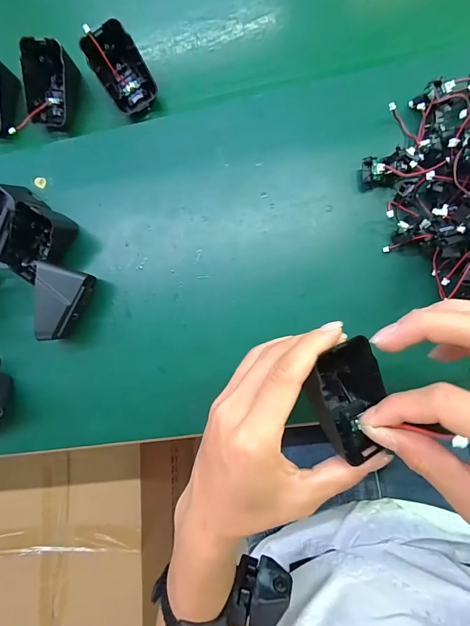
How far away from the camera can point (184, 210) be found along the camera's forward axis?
0.308 m

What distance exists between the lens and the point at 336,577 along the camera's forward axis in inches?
12.46

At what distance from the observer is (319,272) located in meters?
0.291

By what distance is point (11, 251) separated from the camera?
0.306 meters

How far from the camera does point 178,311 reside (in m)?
0.307

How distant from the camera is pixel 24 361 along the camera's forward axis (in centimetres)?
32.3

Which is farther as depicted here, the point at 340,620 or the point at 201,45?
the point at 201,45

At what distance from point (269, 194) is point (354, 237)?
8.4 centimetres

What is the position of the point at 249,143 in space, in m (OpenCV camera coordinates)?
(0.013, -0.153, 0.300)

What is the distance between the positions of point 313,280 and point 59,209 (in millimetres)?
251

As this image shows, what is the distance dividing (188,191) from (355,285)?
0.172 metres

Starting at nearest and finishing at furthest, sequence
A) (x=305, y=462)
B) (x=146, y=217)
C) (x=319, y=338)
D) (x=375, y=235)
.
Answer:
(x=319, y=338) < (x=305, y=462) < (x=375, y=235) < (x=146, y=217)

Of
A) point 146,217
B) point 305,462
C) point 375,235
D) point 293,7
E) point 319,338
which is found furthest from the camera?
point 293,7

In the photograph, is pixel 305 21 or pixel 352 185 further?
pixel 305 21

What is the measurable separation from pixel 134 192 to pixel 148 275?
0.270 ft

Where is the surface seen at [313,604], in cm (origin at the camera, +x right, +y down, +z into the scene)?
(7.3, 27.4, 31.3)

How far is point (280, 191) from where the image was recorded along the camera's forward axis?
0.296 metres

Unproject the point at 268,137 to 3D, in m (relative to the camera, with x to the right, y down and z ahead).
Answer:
(0.030, -0.157, 0.298)

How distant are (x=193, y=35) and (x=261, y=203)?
186 millimetres

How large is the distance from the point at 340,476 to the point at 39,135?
0.403 meters

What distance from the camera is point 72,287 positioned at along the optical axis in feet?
0.928

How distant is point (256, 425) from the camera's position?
17.9cm

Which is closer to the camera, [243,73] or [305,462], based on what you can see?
[305,462]
